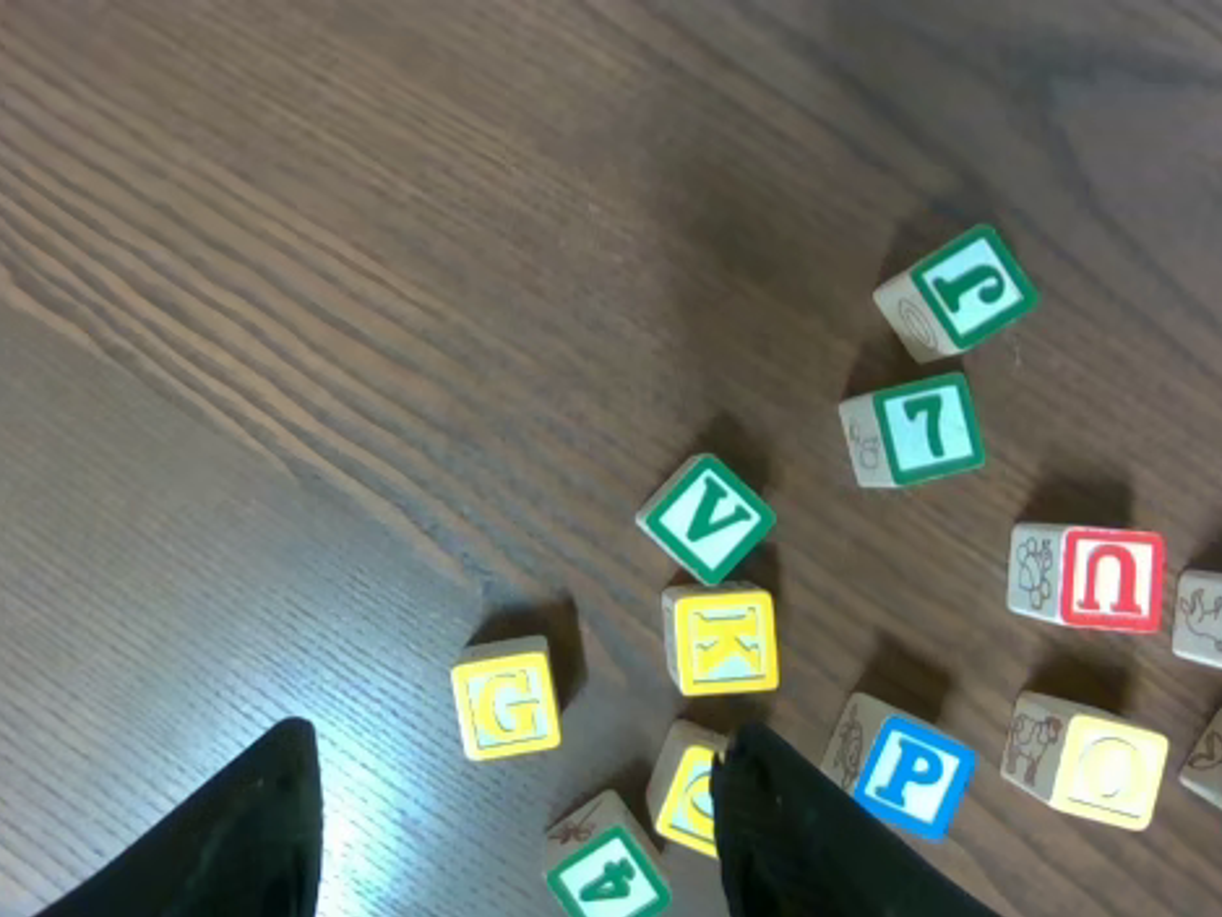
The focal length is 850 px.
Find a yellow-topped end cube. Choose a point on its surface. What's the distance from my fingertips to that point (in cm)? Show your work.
Where the fingertips would meet: at (502, 769), depth ≈ 9.5 cm
Yellow-topped end cube: at (501, 673), depth ≈ 26.1 cm
Forward = object depth - fingertip depth = 26.1 - 9.5 = 16.6 cm
Right of the fingertips ≈ -0.2 cm
Down from the fingertips ≈ 2.9 cm
Straight-line distance = sqrt(forward^2 + right^2 + down^2) = sqrt(16.6^2 + (-0.2)^2 + 2.9^2) = 16.9 cm
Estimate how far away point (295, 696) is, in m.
0.294
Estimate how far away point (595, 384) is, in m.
0.292
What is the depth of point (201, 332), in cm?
29.8
